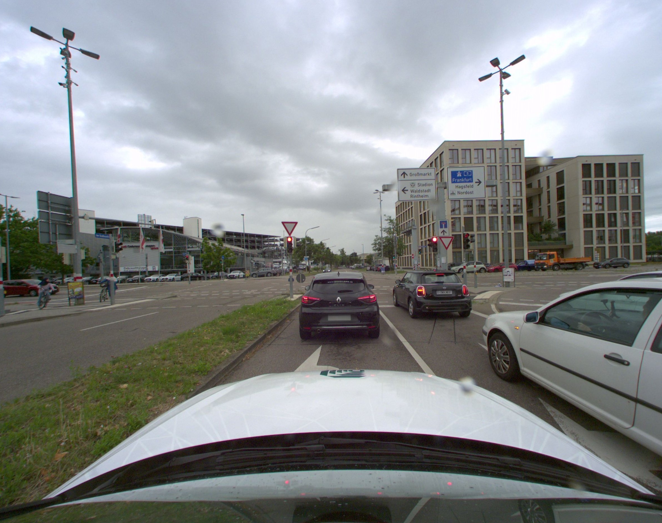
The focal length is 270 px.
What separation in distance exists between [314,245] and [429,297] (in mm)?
50415

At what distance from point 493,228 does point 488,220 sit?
3295 mm

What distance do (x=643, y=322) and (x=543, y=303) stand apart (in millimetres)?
977

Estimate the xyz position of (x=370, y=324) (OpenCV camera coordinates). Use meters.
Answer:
(0.80, 1.26, 5.43)

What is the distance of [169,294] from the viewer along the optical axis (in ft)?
63.6

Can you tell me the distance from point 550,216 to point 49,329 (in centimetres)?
8389

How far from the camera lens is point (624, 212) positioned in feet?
185

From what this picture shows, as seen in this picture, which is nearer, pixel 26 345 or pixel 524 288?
pixel 26 345

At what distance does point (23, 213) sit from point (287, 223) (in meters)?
54.9

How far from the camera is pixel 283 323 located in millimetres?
7493

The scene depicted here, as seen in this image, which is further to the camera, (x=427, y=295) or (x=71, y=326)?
(x=71, y=326)

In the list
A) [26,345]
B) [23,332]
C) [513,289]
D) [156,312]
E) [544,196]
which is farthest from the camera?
[544,196]

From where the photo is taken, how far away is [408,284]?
25.8 ft

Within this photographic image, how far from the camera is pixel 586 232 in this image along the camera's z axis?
55866 millimetres

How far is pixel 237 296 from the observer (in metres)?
16.7

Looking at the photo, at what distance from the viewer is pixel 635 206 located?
5629cm

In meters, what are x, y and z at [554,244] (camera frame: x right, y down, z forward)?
(48.37, -3.53, 57.32)

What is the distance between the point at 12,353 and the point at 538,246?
73.1 m

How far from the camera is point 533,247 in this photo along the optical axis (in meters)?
57.3

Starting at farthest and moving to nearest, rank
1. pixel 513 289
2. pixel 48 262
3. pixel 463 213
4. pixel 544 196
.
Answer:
pixel 544 196 → pixel 463 213 → pixel 48 262 → pixel 513 289

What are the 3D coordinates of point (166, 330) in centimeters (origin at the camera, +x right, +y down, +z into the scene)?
(-422, 176, 704)

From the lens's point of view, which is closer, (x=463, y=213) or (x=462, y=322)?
(x=462, y=322)

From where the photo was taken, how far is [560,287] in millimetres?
16049
